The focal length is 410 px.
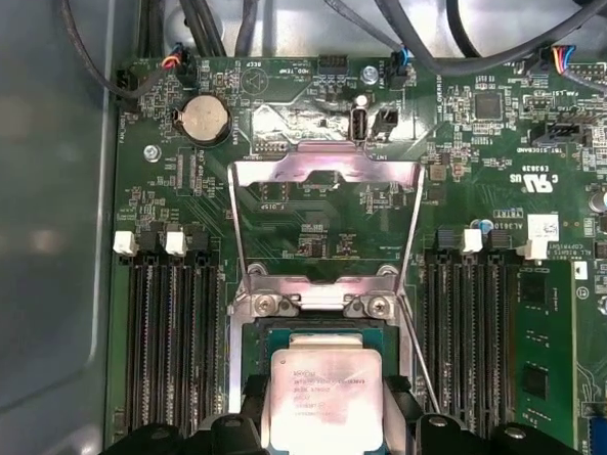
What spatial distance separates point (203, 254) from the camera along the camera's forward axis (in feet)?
0.547

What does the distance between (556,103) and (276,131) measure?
0.402 ft

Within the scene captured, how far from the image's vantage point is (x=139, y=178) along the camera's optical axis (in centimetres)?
17.6

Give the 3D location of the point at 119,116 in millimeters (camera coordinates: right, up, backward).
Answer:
(-81, 49, -179)

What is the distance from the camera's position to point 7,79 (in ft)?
0.383

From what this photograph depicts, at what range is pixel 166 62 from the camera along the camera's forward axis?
0.160 m

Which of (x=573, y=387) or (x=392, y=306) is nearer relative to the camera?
(x=573, y=387)

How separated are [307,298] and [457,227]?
7.0 centimetres

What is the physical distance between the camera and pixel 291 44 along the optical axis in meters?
0.195

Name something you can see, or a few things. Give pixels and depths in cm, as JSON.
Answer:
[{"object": "cpu cover", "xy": [327, 170], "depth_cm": 17.2}]

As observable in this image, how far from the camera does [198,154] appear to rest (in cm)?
17.7

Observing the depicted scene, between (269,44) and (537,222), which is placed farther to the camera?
(269,44)

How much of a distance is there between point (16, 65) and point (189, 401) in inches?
5.29

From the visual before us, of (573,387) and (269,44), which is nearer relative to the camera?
(573,387)

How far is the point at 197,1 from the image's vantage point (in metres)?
0.193

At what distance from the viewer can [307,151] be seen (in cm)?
17.2

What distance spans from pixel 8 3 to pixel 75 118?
42 mm

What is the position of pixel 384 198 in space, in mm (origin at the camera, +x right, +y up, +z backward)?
(34, 12, -174)
